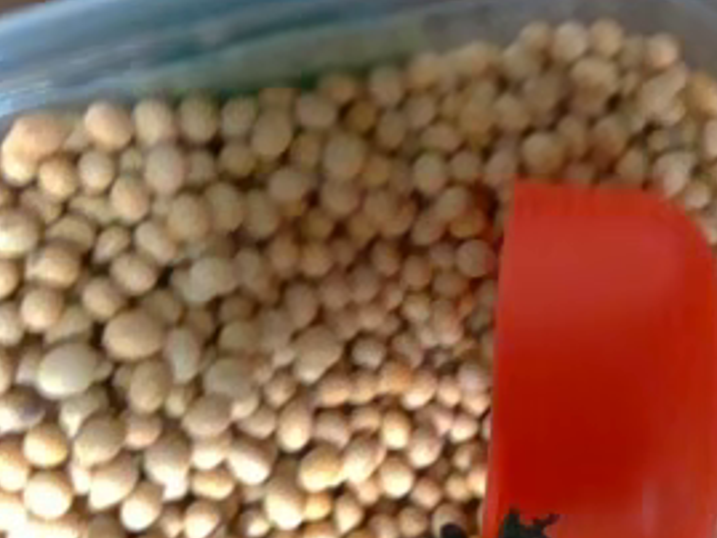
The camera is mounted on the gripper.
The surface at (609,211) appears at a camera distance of 5 in.
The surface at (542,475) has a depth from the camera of 4 in.
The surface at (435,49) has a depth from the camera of 6 in.
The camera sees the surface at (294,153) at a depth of 6 in.
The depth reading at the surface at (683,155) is 6 in.
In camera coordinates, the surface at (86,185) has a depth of 5 in.
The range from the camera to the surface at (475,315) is 6 in.
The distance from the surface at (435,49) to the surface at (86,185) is 2 in.
